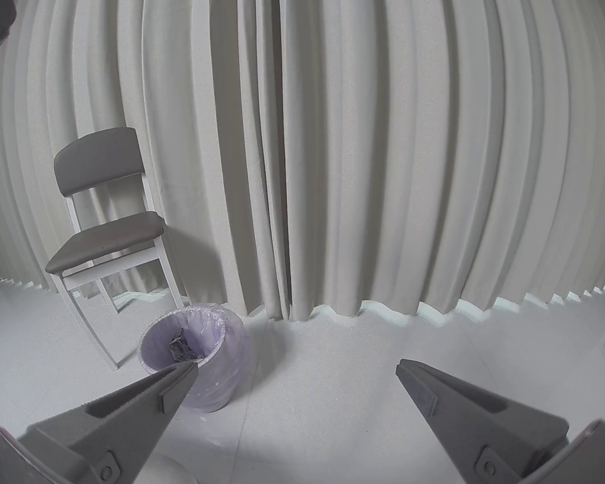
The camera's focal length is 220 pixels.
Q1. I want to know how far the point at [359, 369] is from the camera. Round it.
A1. Approx. 0.63 m

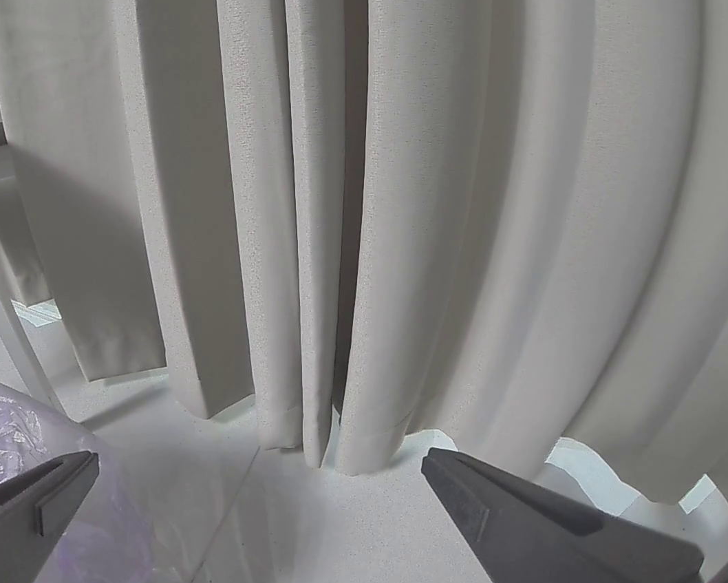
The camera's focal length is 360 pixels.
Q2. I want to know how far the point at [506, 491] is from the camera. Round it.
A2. Approx. 0.07 m

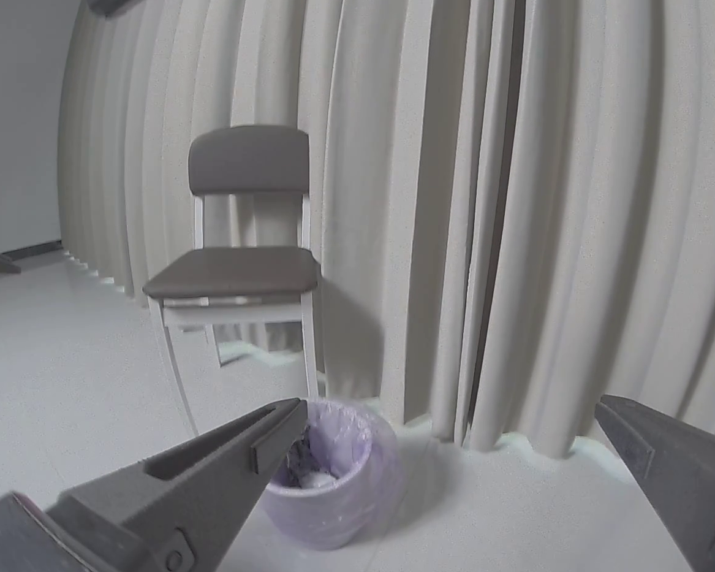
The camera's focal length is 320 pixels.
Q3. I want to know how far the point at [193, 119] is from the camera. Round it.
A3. Approx. 0.97 m

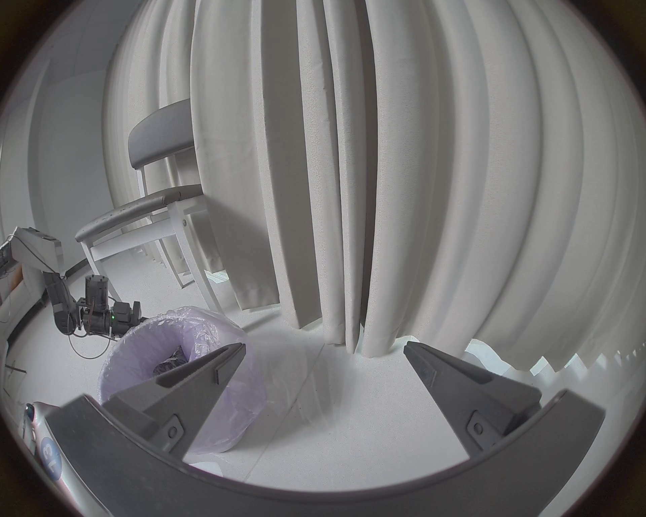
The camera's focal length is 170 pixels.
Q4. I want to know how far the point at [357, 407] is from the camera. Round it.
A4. Approx. 0.31 m

